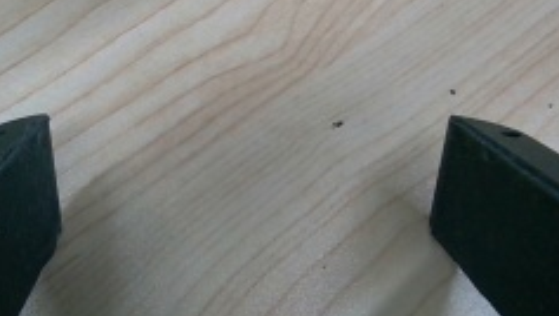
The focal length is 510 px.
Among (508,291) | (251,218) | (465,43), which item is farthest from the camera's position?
(465,43)

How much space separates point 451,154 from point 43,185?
7.0 centimetres

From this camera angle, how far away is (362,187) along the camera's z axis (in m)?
0.11

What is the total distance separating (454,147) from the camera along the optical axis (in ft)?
0.30

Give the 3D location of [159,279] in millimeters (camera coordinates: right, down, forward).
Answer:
(-23, 23, 95)

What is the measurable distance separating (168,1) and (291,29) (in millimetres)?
31

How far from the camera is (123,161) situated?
10.4 centimetres

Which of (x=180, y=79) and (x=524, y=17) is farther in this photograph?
(x=524, y=17)

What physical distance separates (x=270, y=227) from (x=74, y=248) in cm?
3.9

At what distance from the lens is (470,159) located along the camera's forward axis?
87 millimetres

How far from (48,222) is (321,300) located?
2.09 inches

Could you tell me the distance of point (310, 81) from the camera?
11.8 cm

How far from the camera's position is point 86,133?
4.16 inches

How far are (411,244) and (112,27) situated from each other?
0.08 m

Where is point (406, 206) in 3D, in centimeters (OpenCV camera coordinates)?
(2.5, 1.0, 10.9)

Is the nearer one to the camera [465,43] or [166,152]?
[166,152]

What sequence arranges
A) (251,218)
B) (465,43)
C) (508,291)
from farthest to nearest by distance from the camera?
(465,43)
(251,218)
(508,291)

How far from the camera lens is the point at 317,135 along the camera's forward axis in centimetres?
11.3

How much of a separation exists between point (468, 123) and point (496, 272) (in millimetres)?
24

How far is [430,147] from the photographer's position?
0.12 m

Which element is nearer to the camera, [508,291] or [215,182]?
[508,291]

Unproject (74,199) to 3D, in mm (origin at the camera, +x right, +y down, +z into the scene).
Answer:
(-42, 8, 99)

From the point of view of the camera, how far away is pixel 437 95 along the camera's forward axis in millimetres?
121
